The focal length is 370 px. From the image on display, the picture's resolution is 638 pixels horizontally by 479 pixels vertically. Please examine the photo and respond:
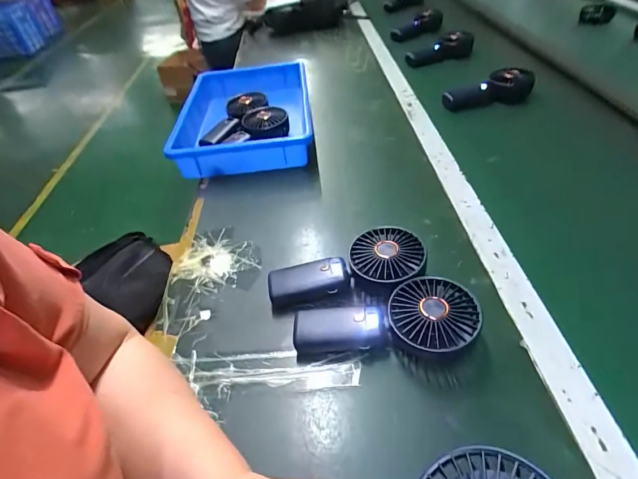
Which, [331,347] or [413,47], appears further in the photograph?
[413,47]

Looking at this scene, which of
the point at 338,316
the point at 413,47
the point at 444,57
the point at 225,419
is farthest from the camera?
the point at 413,47

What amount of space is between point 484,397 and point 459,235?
0.215 m

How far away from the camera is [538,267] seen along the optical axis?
1.138m

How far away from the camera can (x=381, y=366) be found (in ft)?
1.211

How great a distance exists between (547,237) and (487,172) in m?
0.314

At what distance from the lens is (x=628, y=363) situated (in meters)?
1.150

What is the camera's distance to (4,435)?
169 mm

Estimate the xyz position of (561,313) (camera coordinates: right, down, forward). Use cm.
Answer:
(78.2, 24.0, 118.4)

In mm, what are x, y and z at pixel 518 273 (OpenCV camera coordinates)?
(236, 40, 434)

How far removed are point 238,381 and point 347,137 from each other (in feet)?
1.950

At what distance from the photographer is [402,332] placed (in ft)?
1.131

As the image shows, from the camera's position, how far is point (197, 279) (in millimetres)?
472

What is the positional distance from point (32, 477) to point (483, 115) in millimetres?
893

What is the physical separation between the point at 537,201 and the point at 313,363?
92.9 centimetres

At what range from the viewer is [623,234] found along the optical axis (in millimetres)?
1063

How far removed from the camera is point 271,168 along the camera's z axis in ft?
2.126

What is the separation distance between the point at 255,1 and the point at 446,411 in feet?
5.543

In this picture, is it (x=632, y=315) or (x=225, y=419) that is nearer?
(x=225, y=419)

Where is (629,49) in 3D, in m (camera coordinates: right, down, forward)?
(0.862, -0.527, 1.019)

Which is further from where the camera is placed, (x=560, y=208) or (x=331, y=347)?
(x=560, y=208)

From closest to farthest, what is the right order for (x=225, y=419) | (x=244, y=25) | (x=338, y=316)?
(x=225, y=419)
(x=338, y=316)
(x=244, y=25)

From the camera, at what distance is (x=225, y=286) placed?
0.461 metres
